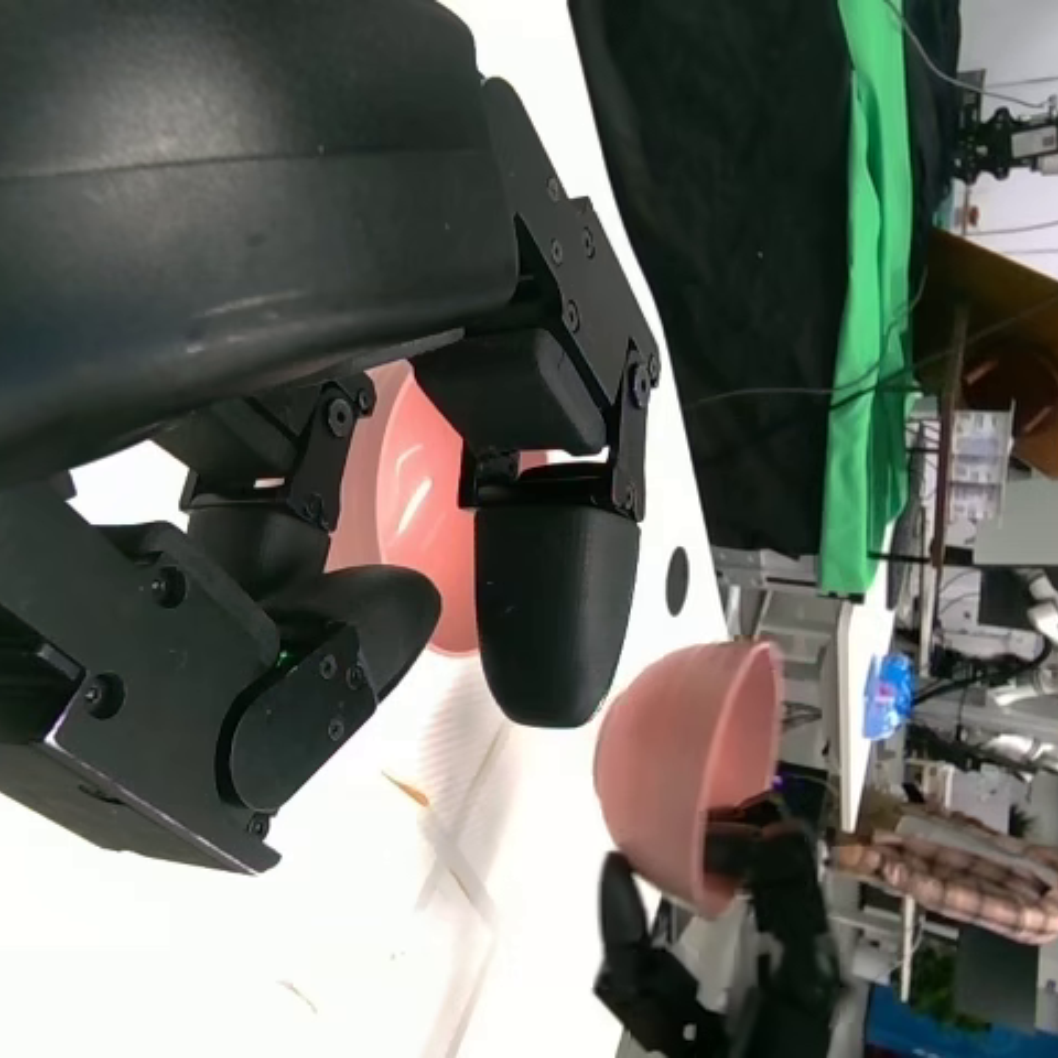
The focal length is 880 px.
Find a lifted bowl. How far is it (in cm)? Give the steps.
Position in the image: (688, 761)
Opposite edges: (664, 891), (705, 645)
Size in the image = √((705 - 664)² + (891 - 645)²) = 249 px
Actual size ≈ 9.9 cm
Distance = focal length · actual size / size in the image = 880 · 9.9 / 249 = 35.0 cm
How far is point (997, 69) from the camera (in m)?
1.66
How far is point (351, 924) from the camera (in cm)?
36.1
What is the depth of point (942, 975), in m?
3.01
